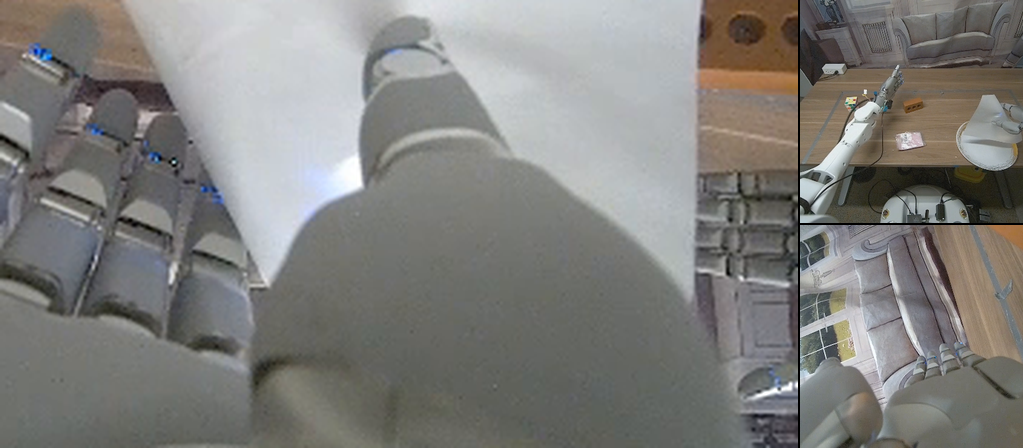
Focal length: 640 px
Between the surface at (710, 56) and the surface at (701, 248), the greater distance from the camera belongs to the surface at (701, 248).
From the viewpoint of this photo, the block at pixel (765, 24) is 0.459 meters away.
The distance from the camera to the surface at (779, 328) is 0.993 meters.
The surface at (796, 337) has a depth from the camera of 0.999 meters.
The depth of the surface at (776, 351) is 0.986 meters.
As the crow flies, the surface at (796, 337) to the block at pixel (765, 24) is 0.651 meters.
